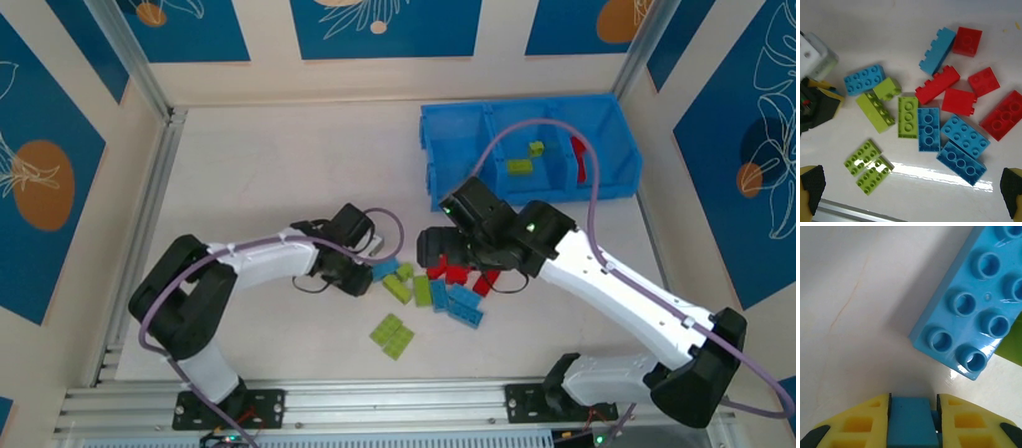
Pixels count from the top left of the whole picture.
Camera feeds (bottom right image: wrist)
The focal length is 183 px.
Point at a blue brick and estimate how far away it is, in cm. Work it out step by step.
Pixel: (909, 425)
Opposite edges: (889, 421), (933, 421)
Span in pixels = 933 − 889 = 44 px
True span ≈ 1.6 cm
Distance from the camera = focal length × true span ÷ span in pixels = 183 × 1.6 ÷ 44 = 6.7 cm
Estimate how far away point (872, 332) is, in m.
0.087
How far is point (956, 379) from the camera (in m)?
0.097
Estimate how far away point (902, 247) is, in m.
0.082
